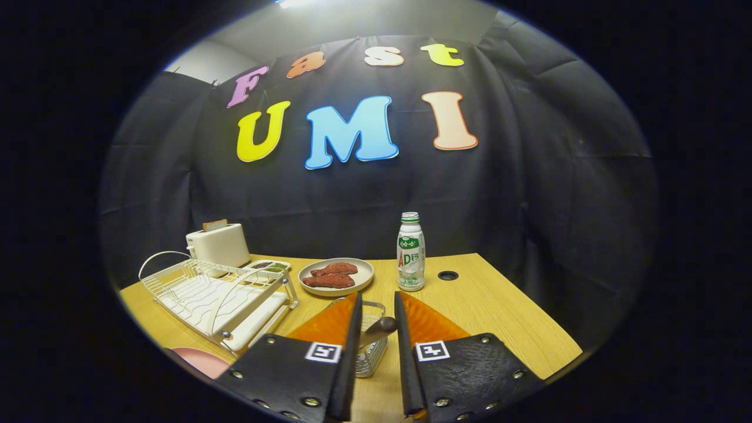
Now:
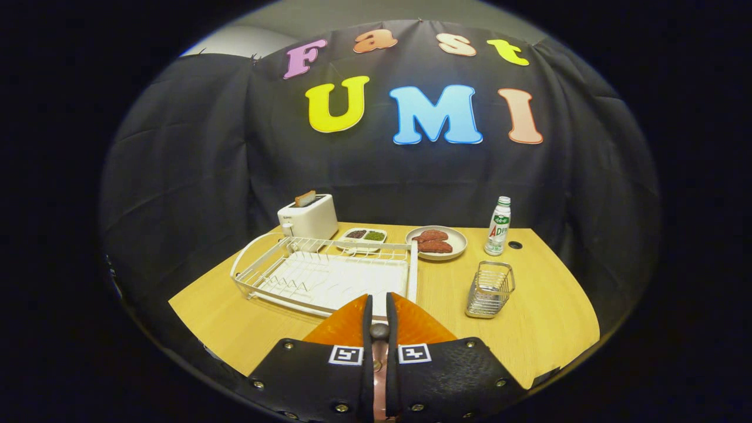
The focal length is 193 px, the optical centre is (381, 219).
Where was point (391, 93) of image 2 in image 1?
[308, 115]
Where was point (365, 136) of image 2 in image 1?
[281, 163]
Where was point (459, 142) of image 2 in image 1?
[371, 159]
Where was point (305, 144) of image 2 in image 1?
[233, 173]
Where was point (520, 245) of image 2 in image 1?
[456, 276]
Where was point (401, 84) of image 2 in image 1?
[319, 105]
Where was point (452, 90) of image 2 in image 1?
[367, 103]
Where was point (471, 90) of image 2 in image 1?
[388, 100]
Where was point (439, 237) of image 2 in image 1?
[345, 270]
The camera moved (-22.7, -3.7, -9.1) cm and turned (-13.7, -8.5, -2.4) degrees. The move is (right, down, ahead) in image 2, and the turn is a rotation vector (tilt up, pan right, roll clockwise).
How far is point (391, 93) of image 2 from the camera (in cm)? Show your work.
Match in image 1: (308, 115)
Lens distortion: too large to triangulate
Depth by eye ≈ 61.8 cm
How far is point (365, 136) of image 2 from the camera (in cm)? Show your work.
Match in image 1: (281, 163)
Lens distortion: too large to triangulate
Depth by eye ≈ 71.3 cm
